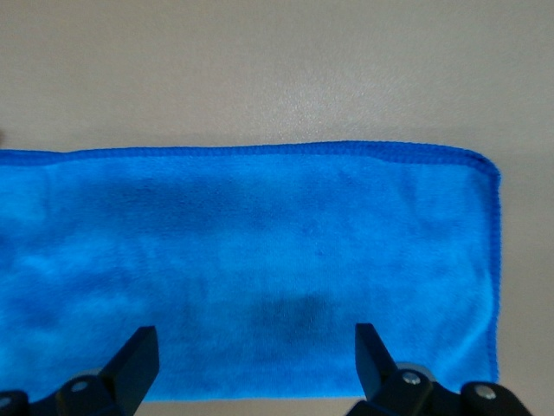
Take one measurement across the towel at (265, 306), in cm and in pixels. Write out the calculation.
True size: about 14.5 cm
Edges: (265, 146), (265, 398)
Size in the image = 398 - 146 = 252 px
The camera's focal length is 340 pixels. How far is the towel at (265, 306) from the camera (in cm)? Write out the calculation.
Depth = focal length * true size / size in the image = 340 * 14.5 / 252 = 19.6 cm
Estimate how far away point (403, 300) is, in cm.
18.8
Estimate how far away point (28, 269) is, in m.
0.183
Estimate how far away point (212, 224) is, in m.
0.182
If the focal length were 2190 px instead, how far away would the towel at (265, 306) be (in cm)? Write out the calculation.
Depth = focal length * true size / size in the image = 2190 * 14.5 / 252 = 126.0 cm
